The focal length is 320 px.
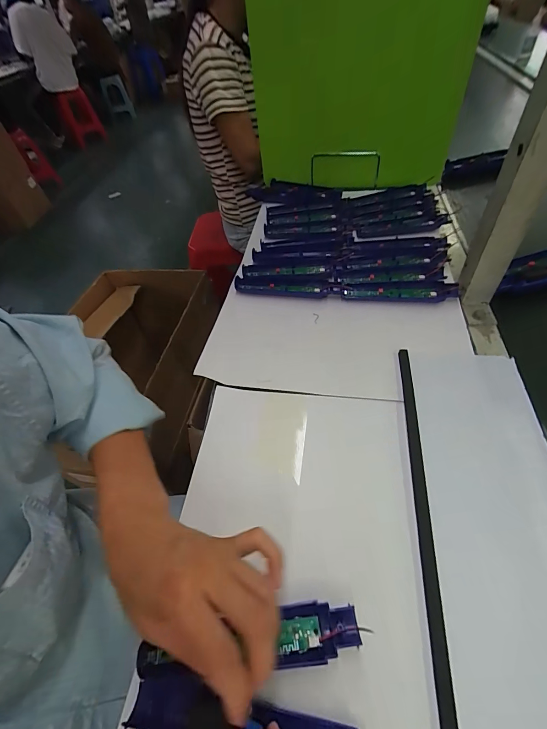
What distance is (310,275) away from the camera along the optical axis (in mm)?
551

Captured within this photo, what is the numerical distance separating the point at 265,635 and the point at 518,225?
1.659 ft

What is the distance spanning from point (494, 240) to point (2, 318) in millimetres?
547

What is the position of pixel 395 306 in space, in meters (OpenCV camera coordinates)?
(0.187, -0.089, 0.495)

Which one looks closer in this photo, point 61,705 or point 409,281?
point 61,705

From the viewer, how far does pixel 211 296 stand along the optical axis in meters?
1.019

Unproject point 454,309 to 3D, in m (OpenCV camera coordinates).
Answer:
(0.266, -0.081, 0.476)

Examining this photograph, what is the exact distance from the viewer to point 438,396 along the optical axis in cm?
39.6

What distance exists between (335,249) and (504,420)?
1.257 feet

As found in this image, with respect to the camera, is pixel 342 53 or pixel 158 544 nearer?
pixel 158 544

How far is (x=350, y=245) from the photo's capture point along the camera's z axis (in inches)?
23.36

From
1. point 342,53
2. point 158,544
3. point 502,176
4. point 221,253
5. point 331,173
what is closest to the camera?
point 158,544

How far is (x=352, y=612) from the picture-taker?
0.263m

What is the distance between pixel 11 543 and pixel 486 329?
22.85 inches

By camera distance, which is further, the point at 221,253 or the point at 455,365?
the point at 221,253

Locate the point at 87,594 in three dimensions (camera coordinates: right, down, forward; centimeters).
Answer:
(-19.5, 24.1, 33.8)

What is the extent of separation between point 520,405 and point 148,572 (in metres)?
0.411

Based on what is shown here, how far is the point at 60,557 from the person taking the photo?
0.912 feet

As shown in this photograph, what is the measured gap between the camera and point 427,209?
663 mm

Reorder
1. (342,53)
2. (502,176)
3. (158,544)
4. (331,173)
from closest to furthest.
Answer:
1. (158,544)
2. (502,176)
3. (342,53)
4. (331,173)

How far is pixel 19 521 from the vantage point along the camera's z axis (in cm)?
25.0

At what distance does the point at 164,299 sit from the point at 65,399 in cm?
90.8

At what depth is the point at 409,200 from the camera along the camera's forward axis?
696 mm
